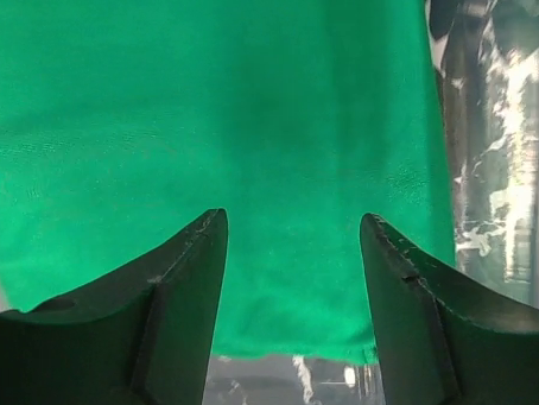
1. How far is it from the fingertips to the green cloth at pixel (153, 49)?
A: 110mm B: 53mm C: 77mm D: 37mm
C
